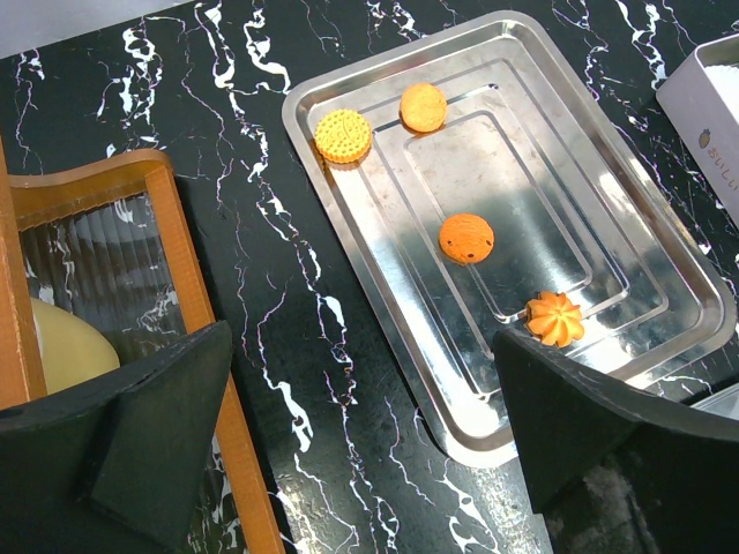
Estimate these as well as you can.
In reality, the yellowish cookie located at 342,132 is 5 cm wide.
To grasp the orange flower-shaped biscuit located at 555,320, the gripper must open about 4 cm.
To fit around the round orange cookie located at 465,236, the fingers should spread 4 cm.
